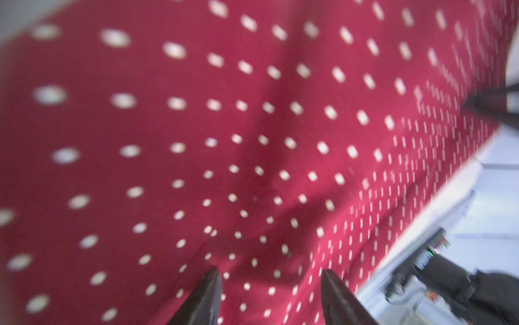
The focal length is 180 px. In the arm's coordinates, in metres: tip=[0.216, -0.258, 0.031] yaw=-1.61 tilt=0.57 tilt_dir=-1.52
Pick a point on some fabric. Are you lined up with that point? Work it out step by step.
Fabric: at (249, 138)
Going straight down, the gripper lands at: (246, 245)
Offset right in the image ≈ 0.006 m
Offset up in the image ≈ 0.061 m
Image right, in the arm's axes = (cos(yaw), sin(yaw)) = (cos(-1.61), sin(-1.61)) = (-0.039, -0.999)
Image up, in the arm's axes = (-sin(yaw), cos(yaw)) = (0.999, -0.039)
Move = offset right × image right + offset up × image up = 0.006 × (-0.039, -0.999) + 0.061 × (0.999, -0.039) = (0.061, -0.008) m
Goal = tip + move = (0.216, -0.258) + (0.061, -0.008) = (0.277, -0.266) m
Distance to move = √(0.061² + (-0.008)²) = 0.062 m
Lined up (within 0.02 m)? 0.062 ≥ 0.02, so no
